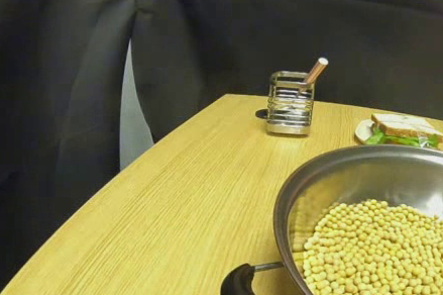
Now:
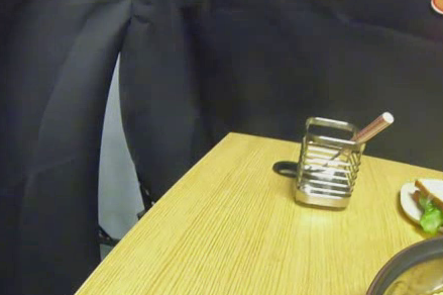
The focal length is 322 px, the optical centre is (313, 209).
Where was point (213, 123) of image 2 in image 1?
[216, 92]
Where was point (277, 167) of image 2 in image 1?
[258, 114]
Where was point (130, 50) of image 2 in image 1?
[139, 36]
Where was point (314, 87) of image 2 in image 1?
[298, 54]
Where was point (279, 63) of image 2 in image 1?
[264, 36]
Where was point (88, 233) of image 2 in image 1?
hidden
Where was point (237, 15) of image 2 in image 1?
[225, 1]
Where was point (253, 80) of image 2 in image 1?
[244, 52]
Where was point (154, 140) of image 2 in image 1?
[166, 110]
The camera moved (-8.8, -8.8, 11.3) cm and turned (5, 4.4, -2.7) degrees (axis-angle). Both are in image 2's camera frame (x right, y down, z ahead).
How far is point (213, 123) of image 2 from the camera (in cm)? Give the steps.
Match in image 1: (216, 92)
Lens distortion: too large to triangulate
Depth ≈ 76.0 cm
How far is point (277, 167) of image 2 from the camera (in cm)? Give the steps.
Match in image 1: (258, 114)
Lens distortion: too large to triangulate
Depth ≈ 48.4 cm
